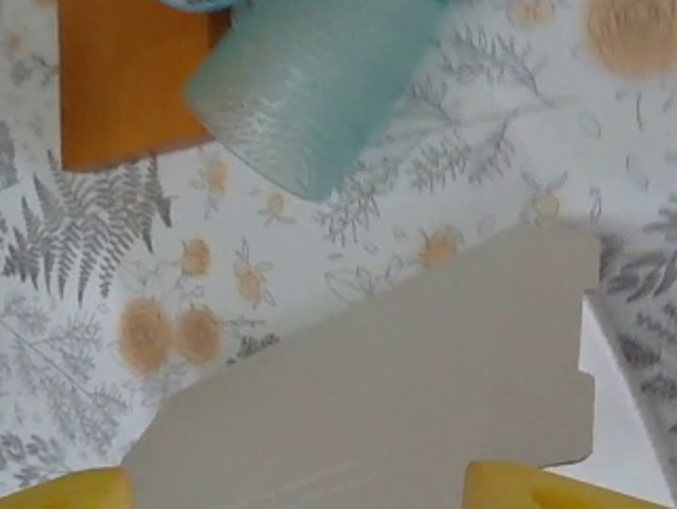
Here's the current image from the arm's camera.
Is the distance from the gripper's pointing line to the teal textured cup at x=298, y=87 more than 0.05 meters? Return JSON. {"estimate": false}
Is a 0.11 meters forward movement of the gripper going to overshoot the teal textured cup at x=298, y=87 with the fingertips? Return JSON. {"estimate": false}
